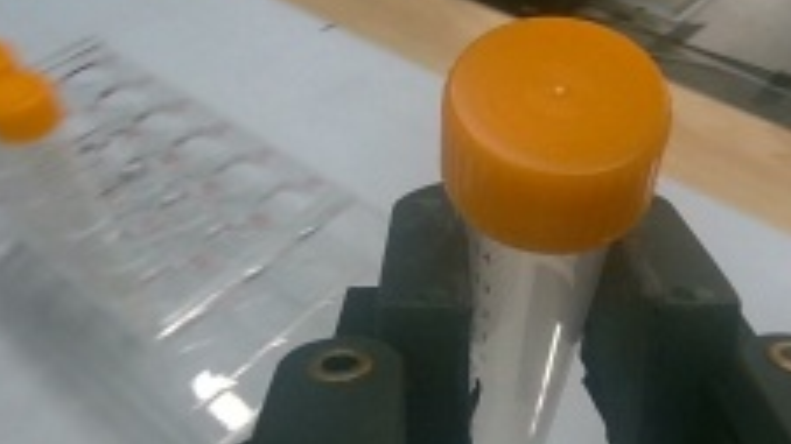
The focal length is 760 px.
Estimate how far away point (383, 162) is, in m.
0.377
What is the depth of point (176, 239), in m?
0.245
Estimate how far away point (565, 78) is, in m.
0.062
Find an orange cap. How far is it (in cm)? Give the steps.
Pixel: (558, 89)
Endpoints: (556, 19), (556, 249)
Apparent span = 249 - 19 = 230 px
Actual span ≈ 2.0 cm
Distance = focal length × actual span / apparent span = 760 × 2.0 / 230 = 6.6 cm
